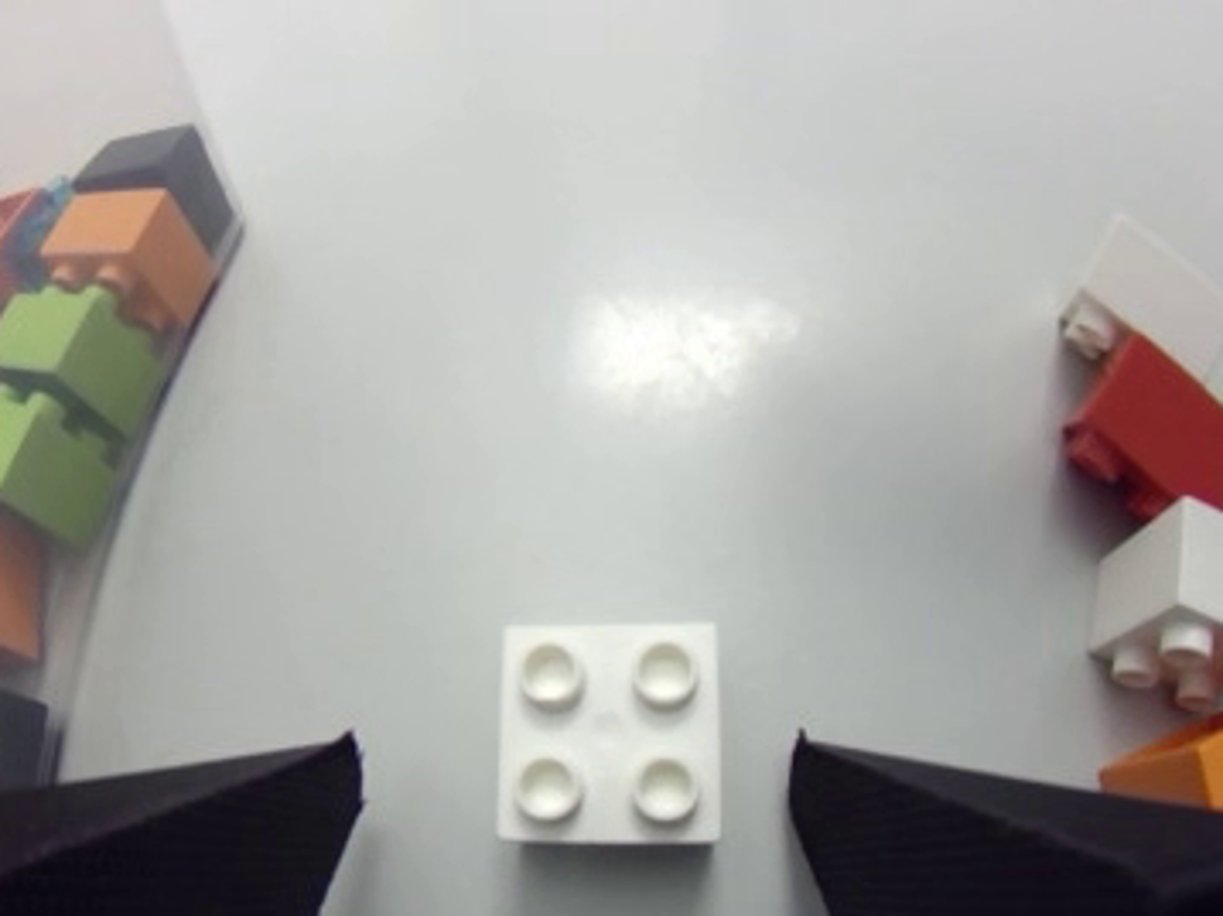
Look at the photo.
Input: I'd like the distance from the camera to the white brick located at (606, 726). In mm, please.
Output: around 106 millimeters
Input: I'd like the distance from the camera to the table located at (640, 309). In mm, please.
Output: around 154 millimeters
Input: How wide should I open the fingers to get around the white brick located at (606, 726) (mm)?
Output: around 31 millimeters
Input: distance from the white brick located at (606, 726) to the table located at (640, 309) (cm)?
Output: around 8.9 centimeters
